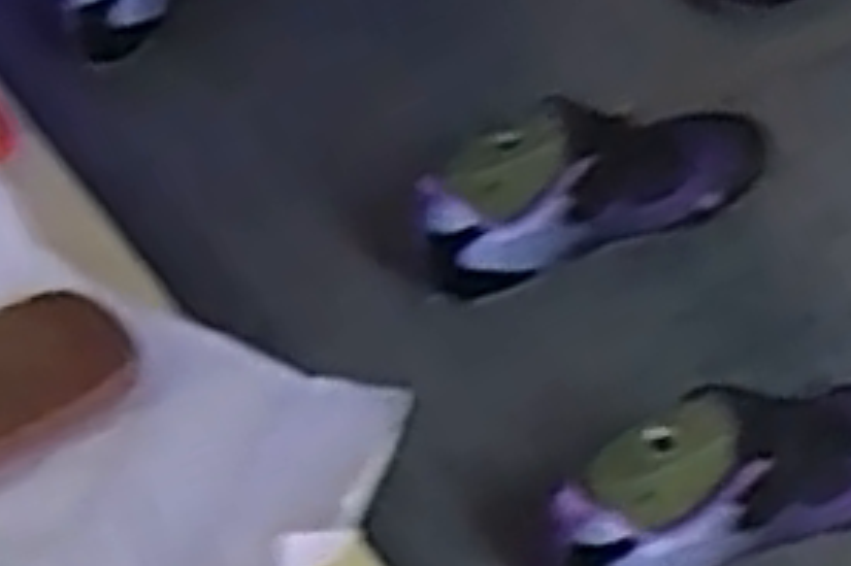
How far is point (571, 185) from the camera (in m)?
0.94
